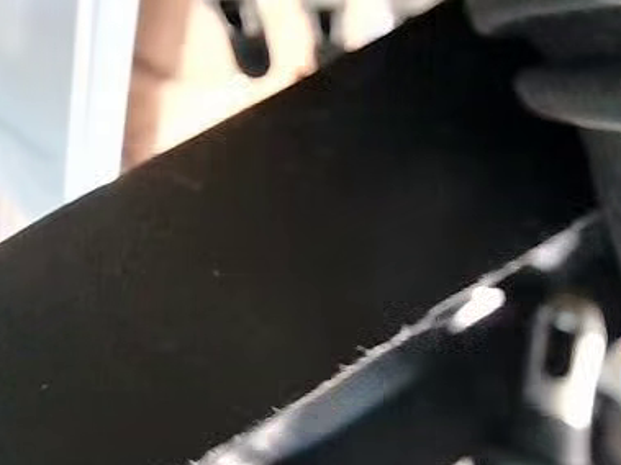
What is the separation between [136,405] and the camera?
0.278 feet

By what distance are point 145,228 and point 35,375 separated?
0.029m

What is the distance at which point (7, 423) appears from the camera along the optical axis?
0.087 m

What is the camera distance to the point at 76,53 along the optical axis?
14.55 inches

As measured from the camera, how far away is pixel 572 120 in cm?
6.3

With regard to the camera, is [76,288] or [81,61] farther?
[81,61]

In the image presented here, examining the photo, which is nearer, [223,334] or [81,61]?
[223,334]

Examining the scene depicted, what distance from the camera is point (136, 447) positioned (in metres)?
0.082

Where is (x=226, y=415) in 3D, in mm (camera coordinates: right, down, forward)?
(-13, 28, 81)

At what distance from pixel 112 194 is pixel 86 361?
30 millimetres

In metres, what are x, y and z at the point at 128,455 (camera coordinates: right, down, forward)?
(-0.027, 0.034, 0.082)

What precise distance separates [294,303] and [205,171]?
29 mm

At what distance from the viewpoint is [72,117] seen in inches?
15.63

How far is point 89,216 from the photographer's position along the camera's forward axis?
0.096 metres

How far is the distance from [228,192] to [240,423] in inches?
1.51

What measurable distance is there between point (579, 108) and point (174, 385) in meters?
0.074

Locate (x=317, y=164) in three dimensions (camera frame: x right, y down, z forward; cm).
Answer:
(0.1, -1.2, 9.0)

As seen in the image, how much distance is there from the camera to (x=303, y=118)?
93 mm

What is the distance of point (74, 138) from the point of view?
1.335 ft

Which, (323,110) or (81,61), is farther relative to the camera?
(81,61)
